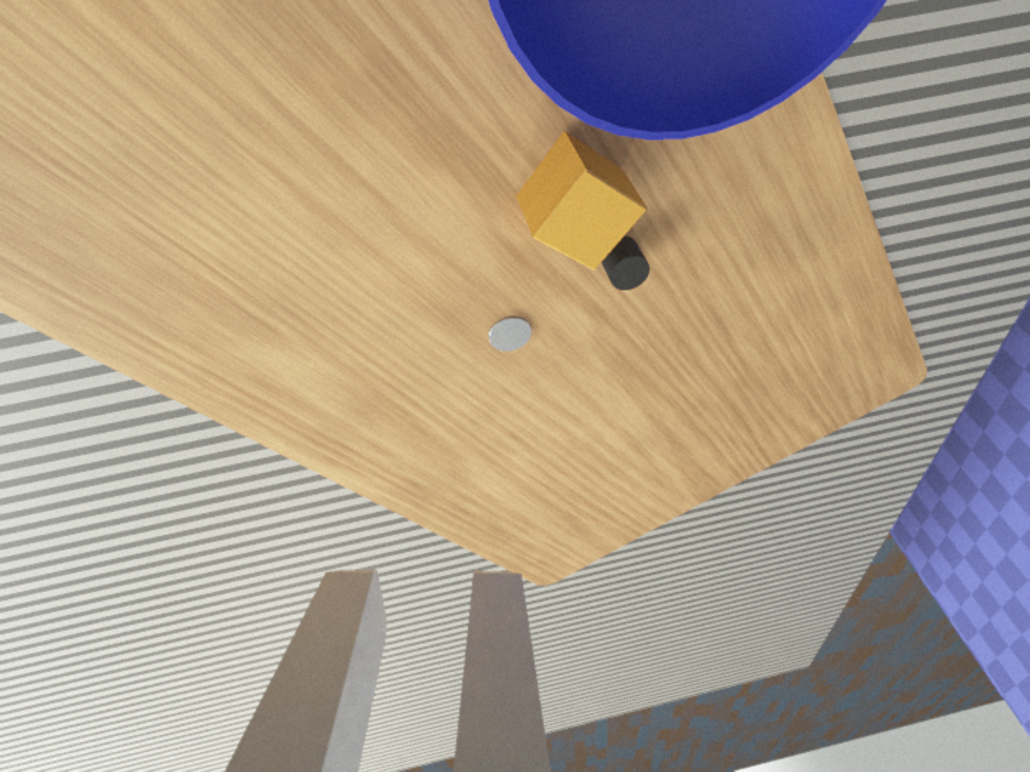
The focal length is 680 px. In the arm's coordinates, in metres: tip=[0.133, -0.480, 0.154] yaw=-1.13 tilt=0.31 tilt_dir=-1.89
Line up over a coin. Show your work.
Coin: pixel (509, 333)
Spot straight below the gripper: (358, 50)
Gap right in the image ≈ 0.053 m
Gap up in the image ≈ -0.146 m
Image right, in the arm's axes = (cos(yaw), sin(yaw)) = (cos(-1.13), sin(-1.13)) = (0.427, -0.904)
Image up, in the arm's axes = (-sin(yaw), cos(yaw)) = (0.904, 0.427)
Move = gap right · image right + gap up · image up = 0.053 · (0.427, -0.904) + (-0.146) · (0.904, 0.427) = (-0.109, -0.110) m
New position = tip + move = (0.133, -0.480) + (-0.109, -0.110) = (0.024, -0.590) m
Distance to move = √((-0.109)² + (-0.110)²) = 0.155 m
Lined up to begin with (within 0.02 m)? 0.155 ≥ 0.02, so no
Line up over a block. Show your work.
Block: pixel (580, 202)
Spot straight below the gripper: (358, 50)
Gap right in the image ≈ 0.077 m
Gap up in the image ≈ -0.053 m
Image right, in the arm's axes = (cos(yaw), sin(yaw)) = (cos(-1.13), sin(-1.13)) = (0.427, -0.904)
Image up, in the arm's axes = (-sin(yaw), cos(yaw)) = (0.904, 0.427)
Move = gap right · image right + gap up · image up = 0.077 · (0.427, -0.904) + (-0.053) · (0.904, 0.427) = (-0.015, -0.092) m
New position = tip + move = (0.133, -0.480) + (-0.015, -0.092) = (0.118, -0.572) m
Distance to move = √((-0.015)² + (-0.092)²) = 0.093 m
Lined up to begin with (within 0.02 m)? 0.093 ≥ 0.02, so no
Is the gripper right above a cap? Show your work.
Cap: pixel (625, 265)
Spot straight below the gripper: (358, 50)
Gap right in the image ≈ 0.107 m
Gap up in the image ≈ -0.100 m
Image right, in the arm's axes = (cos(yaw), sin(yaw)) = (cos(-1.13), sin(-1.13)) = (0.427, -0.904)
Image up, in the arm's axes = (-sin(yaw), cos(yaw)) = (0.904, 0.427)
Move = gap right · image right + gap up · image up = 0.107 · (0.427, -0.904) + (-0.100) · (0.904, 0.427) = (-0.045, -0.139) m
New position = tip + move = (0.133, -0.480) + (-0.045, -0.139) = (0.088, -0.619) m
Distance to move = √((-0.045)² + (-0.139)²) = 0.146 m
Lined up (within 0.02 m)? 0.146 ≥ 0.02, so no
